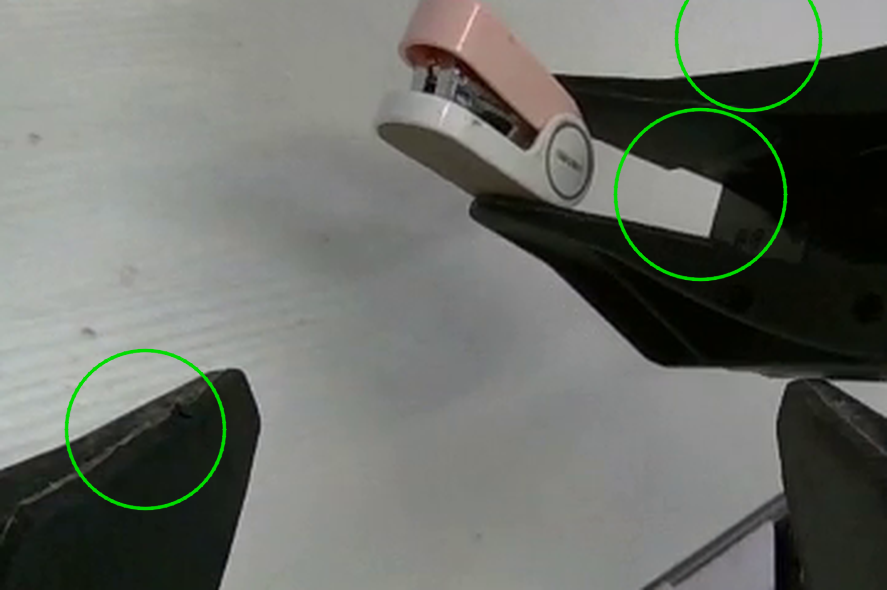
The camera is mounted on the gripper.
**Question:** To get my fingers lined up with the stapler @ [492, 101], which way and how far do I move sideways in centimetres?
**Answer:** Left: 0.9 cm

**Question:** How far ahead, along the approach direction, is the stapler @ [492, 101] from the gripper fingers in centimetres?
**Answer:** 11.2 cm

